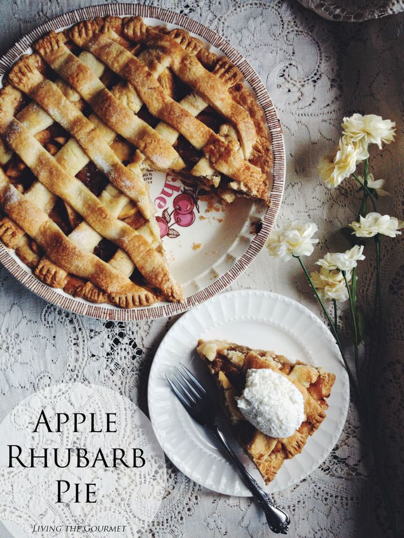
distance from camera to the silver fork: 58.9 centimeters.
the slice of pie at (234, 386) observed depth: 57.6 centimeters.
the spot at (365, 58) depth estimate: 62.7 centimeters.
lens-to-white dinner plate at (253, 333) distance: 61.0 centimeters.
the spot at (197, 198) distance from viewpoint: 59.8 centimeters.
